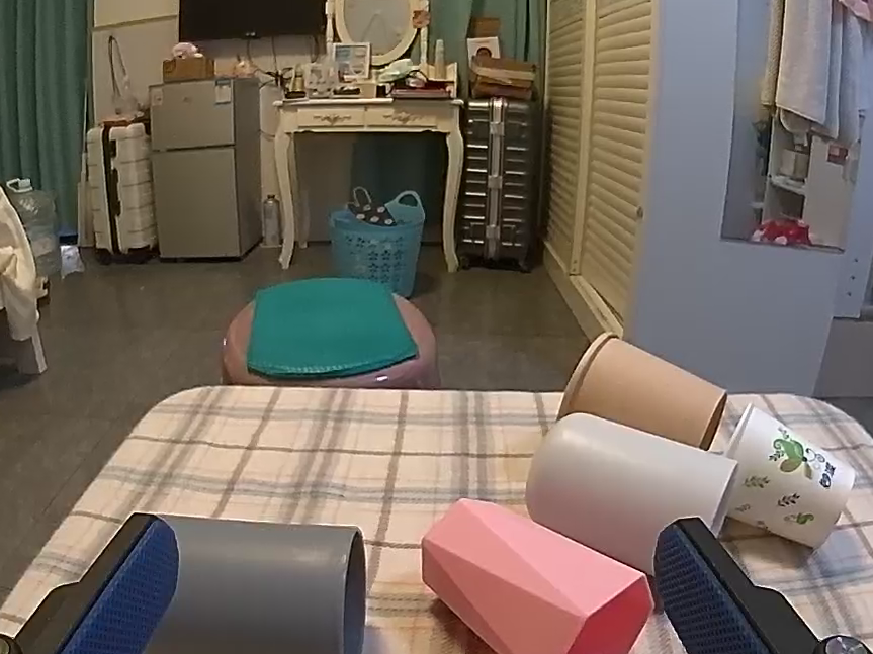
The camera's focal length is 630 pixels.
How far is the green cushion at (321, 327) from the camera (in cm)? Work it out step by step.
Physical span ≈ 18.3 cm
Endpoints: (251, 330), (405, 325)
Span in the image = √((405 - 251)² + (330 - 325)²) = 154 px
Distance = focal length × physical span / span in the image = 630 × 18.3 / 154 = 74.9 cm
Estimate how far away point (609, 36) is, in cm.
166.8
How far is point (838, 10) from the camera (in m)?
1.05
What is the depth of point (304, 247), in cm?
281.6
